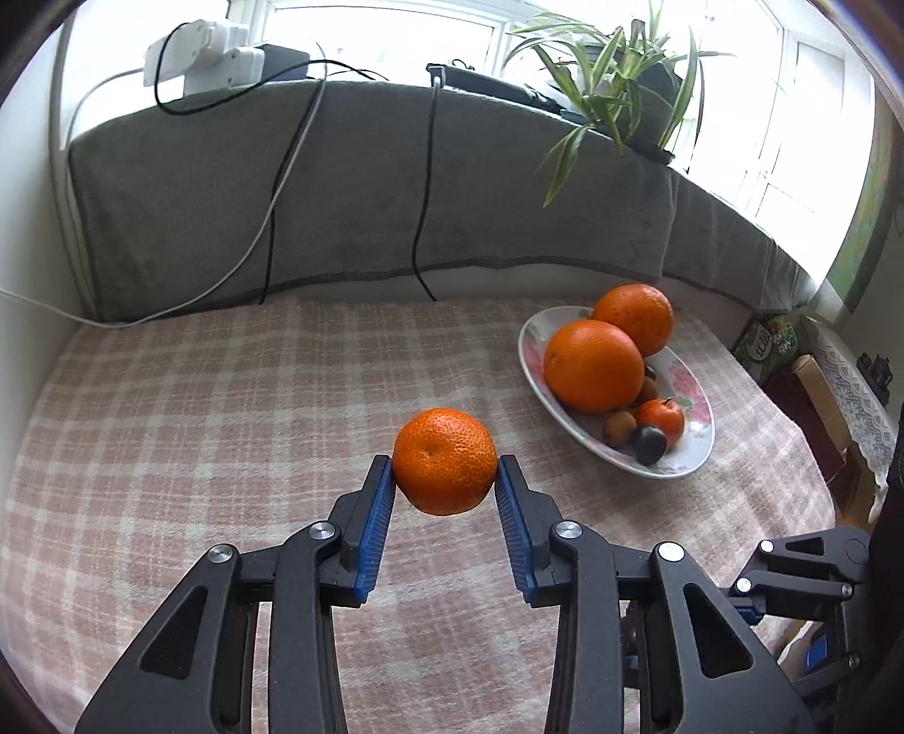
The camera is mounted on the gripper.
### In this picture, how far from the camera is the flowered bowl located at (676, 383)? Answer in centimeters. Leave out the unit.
26.4

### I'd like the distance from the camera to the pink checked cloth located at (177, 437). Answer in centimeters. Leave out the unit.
17.2

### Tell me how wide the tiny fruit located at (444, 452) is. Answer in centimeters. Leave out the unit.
3.5

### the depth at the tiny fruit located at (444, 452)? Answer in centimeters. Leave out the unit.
10.7

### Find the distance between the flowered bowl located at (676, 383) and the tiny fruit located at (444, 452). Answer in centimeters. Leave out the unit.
26.3

